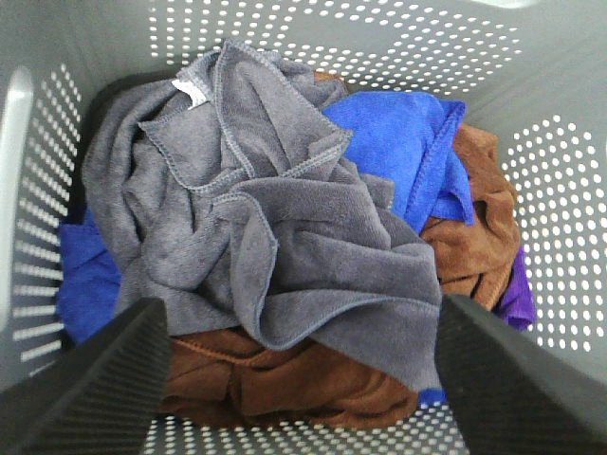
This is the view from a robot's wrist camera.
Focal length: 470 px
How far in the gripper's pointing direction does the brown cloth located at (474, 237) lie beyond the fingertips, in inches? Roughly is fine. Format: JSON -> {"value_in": 8}
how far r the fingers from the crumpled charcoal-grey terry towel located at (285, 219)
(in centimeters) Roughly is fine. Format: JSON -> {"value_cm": 19}
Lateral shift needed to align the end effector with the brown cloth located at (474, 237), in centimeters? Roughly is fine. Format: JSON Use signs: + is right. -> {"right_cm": 13}
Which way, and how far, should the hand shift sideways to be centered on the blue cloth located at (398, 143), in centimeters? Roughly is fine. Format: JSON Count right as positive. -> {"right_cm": 7}
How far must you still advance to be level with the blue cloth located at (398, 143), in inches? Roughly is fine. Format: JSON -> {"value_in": 9}
